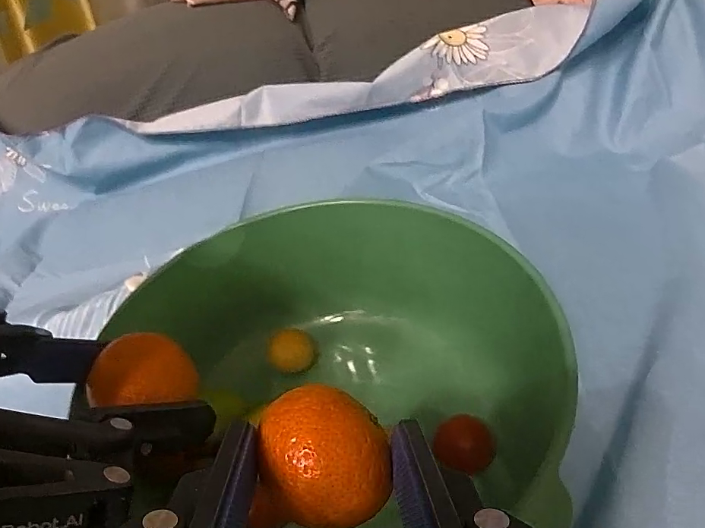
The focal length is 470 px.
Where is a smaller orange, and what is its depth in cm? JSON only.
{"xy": [140, 369], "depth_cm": 16.0}
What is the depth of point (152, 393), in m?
0.158
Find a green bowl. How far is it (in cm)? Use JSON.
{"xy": [427, 318], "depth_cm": 25.0}
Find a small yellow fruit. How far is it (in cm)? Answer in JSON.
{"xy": [292, 349], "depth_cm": 25.8}
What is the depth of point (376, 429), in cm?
11.9
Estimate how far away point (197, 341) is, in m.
0.257
